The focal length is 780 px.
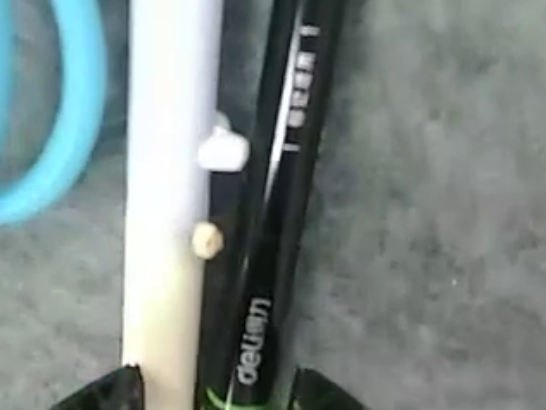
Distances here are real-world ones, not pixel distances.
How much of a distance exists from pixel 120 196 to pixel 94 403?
3.2 centimetres

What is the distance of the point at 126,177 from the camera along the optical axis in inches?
4.42

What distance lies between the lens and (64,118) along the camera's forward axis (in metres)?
0.10

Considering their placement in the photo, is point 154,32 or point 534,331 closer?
point 154,32

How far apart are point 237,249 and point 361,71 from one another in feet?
0.10

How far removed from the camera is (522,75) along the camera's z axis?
0.12 metres

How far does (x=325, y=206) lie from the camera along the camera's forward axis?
121mm

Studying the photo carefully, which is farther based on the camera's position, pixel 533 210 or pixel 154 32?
pixel 533 210

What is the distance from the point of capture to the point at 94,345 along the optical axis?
0.425 ft

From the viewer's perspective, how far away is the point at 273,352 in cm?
12.0

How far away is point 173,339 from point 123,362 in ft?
0.04

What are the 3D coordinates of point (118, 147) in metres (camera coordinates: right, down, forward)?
(-0.023, -0.009, 0.117)

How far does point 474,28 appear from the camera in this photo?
0.11 m

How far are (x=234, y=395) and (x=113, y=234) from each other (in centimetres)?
3.2

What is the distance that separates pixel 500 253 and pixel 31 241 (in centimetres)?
7.4

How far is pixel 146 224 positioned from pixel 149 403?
0.107ft

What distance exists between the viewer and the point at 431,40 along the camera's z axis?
11.3cm

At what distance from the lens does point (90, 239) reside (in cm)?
12.2

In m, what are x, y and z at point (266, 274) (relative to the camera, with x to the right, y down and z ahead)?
(-0.001, 0.010, 0.114)

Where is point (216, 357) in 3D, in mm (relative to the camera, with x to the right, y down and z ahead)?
(-9, 24, 121)

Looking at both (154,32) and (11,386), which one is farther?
(11,386)
